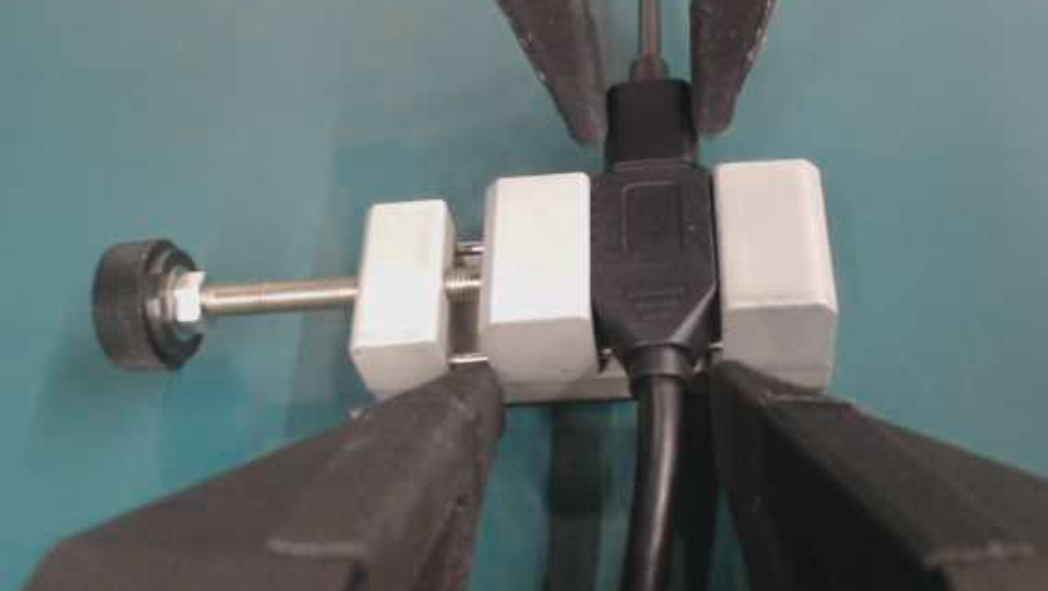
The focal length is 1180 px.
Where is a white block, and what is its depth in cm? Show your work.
Position in the image: (772, 231)
Edges: (721, 279), (831, 273)
Apparent size = sqrt((831 - 721)**2 + (279 - 273)**2) = 110 px
Actual size ~ 1.4 cm
Distance = focal length * actual size / apparent size = 1180 * 1.4 / 110 = 15.0 cm
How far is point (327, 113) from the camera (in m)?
0.190
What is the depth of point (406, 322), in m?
0.141
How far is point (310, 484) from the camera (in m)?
0.095
